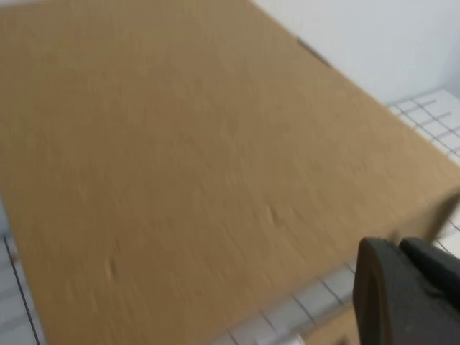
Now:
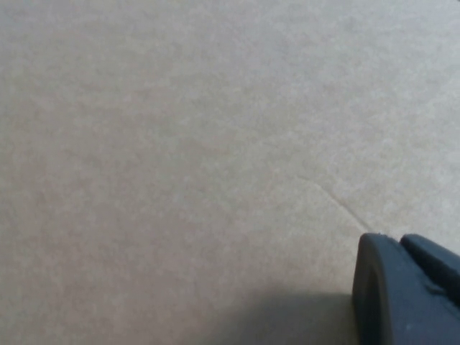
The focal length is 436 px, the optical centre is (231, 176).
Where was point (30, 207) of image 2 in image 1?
[61, 137]
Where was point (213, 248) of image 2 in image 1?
[142, 160]
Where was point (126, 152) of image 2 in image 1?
[110, 119]
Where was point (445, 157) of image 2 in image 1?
[277, 133]
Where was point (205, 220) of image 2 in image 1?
[142, 149]
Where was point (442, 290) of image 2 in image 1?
on the gripper
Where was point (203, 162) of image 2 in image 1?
[147, 125]
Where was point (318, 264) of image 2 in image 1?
[190, 170]
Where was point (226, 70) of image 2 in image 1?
[172, 85]
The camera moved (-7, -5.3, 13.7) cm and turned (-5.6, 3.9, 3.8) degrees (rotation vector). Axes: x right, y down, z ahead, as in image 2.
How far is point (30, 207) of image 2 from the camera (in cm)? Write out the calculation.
In image 1: (61, 137)
Lens distortion: small
Corrected for the turn = (61, 137) rotated by (5.6, -3.9, -3.8) degrees = (20, 105)
Disparity in y = 105 - 207 = -102 px
Pixels from centre = 105 - 176 = -71 px
Depth = (focal length × move down - pixels from centre × move ahead) / disparity = (436 × (-5.3) - (-71) × 13.7) / (-102) = (-2310.8 - (-972.7)) / (-102) = -1338.1 / (-102) = 13.1 cm
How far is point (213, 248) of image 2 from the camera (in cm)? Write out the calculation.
In image 1: (142, 160)
Lens distortion: small
Corrected for the turn = (142, 160) rotated by (5.6, -3.9, -3.8) degrees = (107, 124)
Disparity in y = 124 - 248 = -124 px
Pixels from centre = 124 - 176 = -52 px
Depth = (focal length × move down - pixels from centre × move ahead) / disparity = (436 × (-5.3) - (-52) × 13.7) / (-124) = (-2310.8 - (-712.4)) / (-124) = -1598.4 / (-124) = 12.9 cm
